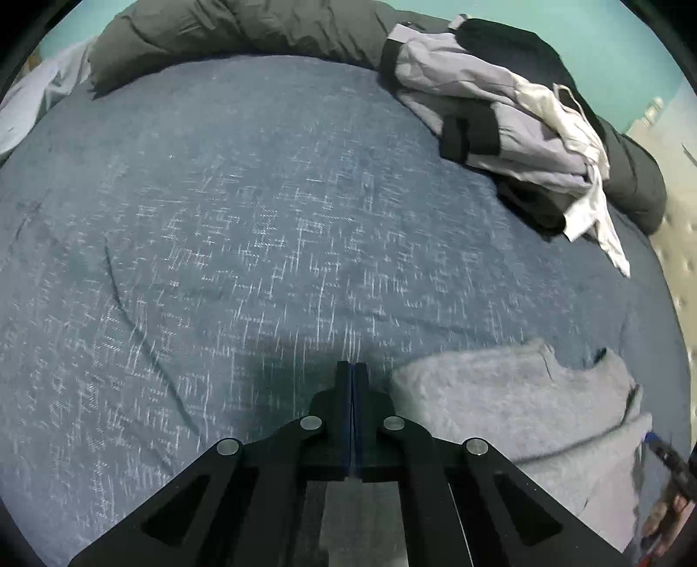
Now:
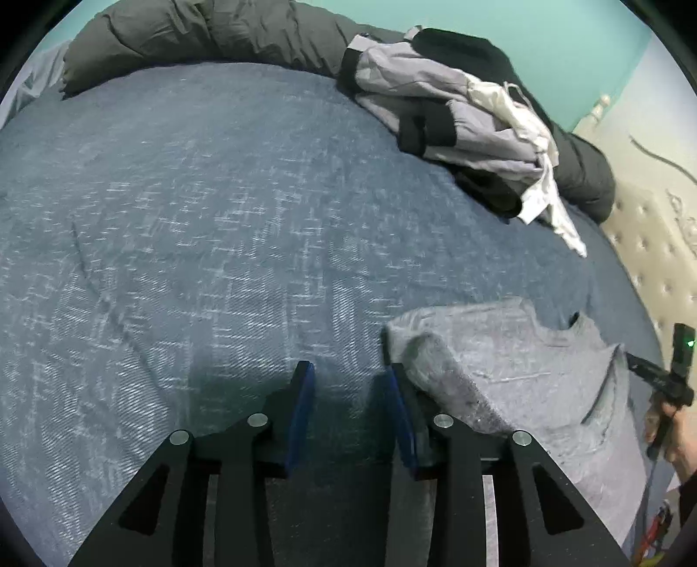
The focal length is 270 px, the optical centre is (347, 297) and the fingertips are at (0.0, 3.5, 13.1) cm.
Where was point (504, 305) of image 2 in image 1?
[520, 351]
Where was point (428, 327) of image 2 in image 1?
[432, 377]
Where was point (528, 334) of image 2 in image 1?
[541, 379]
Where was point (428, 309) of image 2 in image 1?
[436, 358]
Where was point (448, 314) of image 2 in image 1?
[456, 362]
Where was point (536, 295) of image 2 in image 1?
[564, 330]
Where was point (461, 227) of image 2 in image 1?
[495, 252]
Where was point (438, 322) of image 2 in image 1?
[442, 372]
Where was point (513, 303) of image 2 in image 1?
[531, 347]
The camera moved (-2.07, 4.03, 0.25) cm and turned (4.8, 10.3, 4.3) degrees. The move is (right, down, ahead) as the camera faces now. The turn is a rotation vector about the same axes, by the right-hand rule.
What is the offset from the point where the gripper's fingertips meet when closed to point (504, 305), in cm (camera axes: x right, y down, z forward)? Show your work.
Match in image 1: (520, 351)
Lens distortion: too large to triangulate
Depth ≈ 18.8 cm
Right of the camera ≈ 12.4 cm
Down from the camera ≈ 0.7 cm
Offset = (right, down, depth) − fingertips = (12.4, 0.7, 18.8) − (0.0, 3.5, 13.1) = (12.4, -2.8, 5.7) cm
Between the fingers? no
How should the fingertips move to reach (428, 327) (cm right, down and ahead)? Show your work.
Match in image 1: (432, 377)
Lens distortion: small
Without the rotation = (432, 377) rotated by (-4.8, -10.3, -4.3) degrees = (389, 394)
Shift in y = 394 − 327 = 67 px
Pixels from centre = 394 − 297 = 97 px
Depth = (focal length × move down − pixels from centre × move ahead) ÷ shift = (270 × 4.03 − 97 × 0.25) ÷ 67 = (1088.1 − 24.25) ÷ 67 = 1063.85 ÷ 67 = 15.9 cm
Right of the camera ≈ 5.0 cm
Down from the camera ≈ 1.8 cm
Offset = (right, down, depth) − fingertips = (5.0, 1.8, 15.9) − (0.0, 3.5, 13.1) = (5.0, -1.7, 2.8) cm
Between the fingers? no
